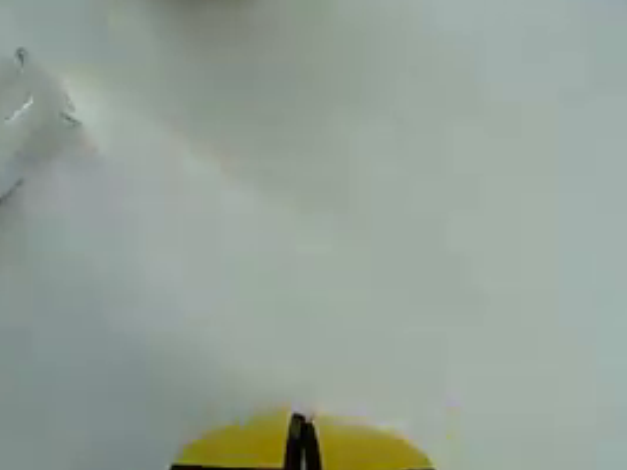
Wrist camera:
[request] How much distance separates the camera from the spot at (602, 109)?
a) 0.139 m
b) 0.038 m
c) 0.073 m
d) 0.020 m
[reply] a)
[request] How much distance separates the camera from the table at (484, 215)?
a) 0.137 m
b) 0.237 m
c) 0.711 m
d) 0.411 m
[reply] a)
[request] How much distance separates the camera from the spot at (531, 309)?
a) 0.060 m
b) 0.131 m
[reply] b)
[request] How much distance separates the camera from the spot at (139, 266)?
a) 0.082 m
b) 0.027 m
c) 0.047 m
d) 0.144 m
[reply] d)
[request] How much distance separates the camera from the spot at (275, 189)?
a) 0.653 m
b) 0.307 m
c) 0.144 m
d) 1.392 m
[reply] c)
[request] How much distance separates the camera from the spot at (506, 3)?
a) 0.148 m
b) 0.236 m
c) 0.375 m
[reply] a)
